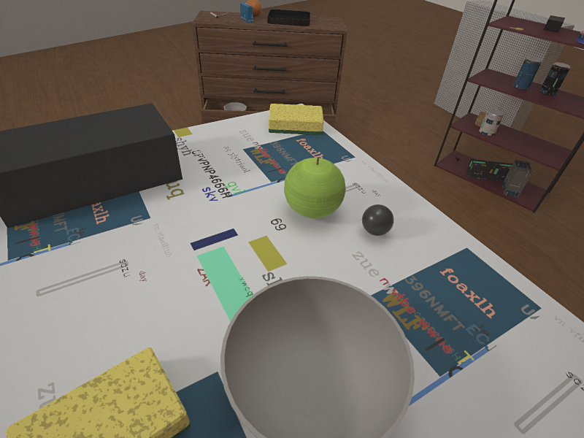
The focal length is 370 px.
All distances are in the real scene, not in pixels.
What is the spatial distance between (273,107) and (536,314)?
50.9 centimetres

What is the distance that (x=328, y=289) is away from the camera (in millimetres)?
350

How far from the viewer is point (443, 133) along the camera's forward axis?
91.10 inches

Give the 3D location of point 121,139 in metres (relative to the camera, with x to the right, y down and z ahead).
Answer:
(-0.220, -0.102, 0.476)

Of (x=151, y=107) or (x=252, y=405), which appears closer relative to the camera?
(x=252, y=405)

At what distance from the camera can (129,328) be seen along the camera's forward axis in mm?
361

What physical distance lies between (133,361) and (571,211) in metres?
2.107

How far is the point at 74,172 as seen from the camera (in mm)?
456

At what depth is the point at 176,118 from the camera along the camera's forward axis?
7.480ft

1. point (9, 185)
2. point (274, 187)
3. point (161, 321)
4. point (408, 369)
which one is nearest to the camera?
point (408, 369)

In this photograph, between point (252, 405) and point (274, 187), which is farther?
point (274, 187)

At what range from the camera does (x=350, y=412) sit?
308mm

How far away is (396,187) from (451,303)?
0.209 meters

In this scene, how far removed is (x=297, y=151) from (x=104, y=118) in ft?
0.958

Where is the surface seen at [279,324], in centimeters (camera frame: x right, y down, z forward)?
(-1.1, 10.0, 35.1)

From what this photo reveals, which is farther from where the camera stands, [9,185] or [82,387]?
[9,185]

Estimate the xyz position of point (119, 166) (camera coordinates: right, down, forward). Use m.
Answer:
(-0.225, -0.069, 0.481)

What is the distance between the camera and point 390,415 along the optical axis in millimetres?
276

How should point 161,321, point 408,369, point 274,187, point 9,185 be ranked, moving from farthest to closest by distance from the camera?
point 274,187 > point 9,185 > point 161,321 > point 408,369

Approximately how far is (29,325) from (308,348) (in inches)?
10.70

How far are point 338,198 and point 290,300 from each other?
0.526 ft

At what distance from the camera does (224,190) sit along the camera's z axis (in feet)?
1.739

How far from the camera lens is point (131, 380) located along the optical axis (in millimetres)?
297
